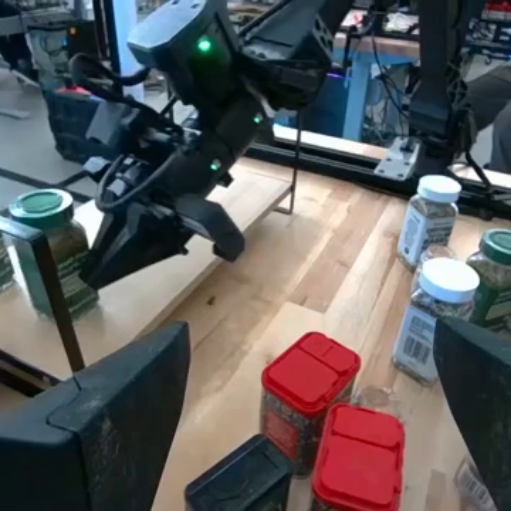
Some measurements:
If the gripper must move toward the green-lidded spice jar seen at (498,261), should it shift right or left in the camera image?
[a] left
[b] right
[b] right
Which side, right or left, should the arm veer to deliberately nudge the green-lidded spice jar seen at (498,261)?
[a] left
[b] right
[b] right
